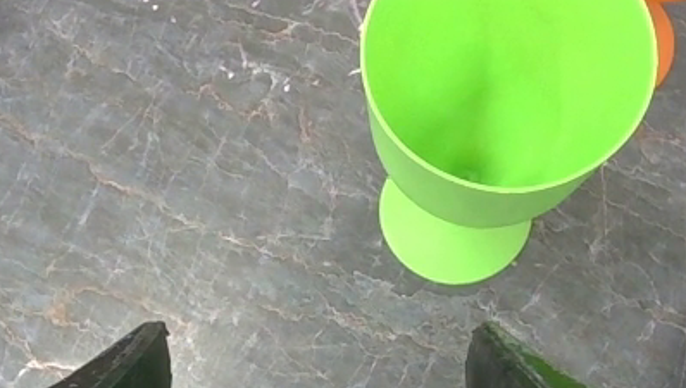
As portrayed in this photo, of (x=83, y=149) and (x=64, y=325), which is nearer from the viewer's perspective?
(x=64, y=325)

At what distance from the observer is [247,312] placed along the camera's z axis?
36.1 cm

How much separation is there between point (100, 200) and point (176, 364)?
0.095 m

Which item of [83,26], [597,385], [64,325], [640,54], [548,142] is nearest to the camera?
[640,54]

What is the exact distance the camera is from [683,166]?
0.371 metres

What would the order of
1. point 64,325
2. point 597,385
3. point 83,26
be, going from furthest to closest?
point 83,26
point 64,325
point 597,385

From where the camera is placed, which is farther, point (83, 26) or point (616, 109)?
point (83, 26)

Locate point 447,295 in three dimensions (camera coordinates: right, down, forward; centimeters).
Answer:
(5.0, 4.9, 35.8)

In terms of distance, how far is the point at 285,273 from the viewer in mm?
366

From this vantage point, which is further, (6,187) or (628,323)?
(6,187)

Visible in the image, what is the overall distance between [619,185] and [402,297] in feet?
0.395

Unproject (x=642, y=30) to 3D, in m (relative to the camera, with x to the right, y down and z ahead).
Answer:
(0.084, -0.046, 0.216)

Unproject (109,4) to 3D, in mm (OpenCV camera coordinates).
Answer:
(-129, -104, 418)

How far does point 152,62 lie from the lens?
405 mm

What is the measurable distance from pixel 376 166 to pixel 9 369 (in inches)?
8.24

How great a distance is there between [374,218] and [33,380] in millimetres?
187

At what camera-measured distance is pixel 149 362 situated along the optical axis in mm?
125

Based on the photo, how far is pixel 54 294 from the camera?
1.212ft

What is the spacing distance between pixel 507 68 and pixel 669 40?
0.149m

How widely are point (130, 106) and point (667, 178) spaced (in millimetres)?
277

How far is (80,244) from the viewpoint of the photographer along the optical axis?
377 mm

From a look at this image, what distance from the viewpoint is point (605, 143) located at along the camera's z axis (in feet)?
0.719

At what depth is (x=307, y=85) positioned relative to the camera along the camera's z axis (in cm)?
39.6
